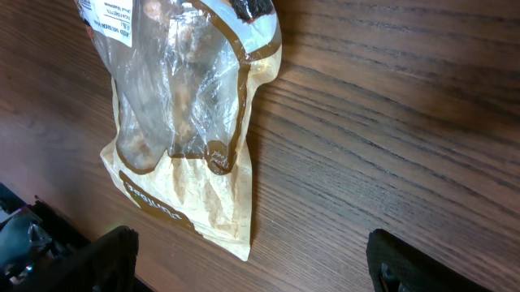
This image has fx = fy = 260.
If this picture were rotated 180 degrees, would the packet seen at [190, 51] end up to the left or right of the white label seen at [107, 13]? left
For a vector drawn from the packet seen at [190, 51] to the white label seen at [107, 13] in image coordinates, does its horizontal component point right or left? left
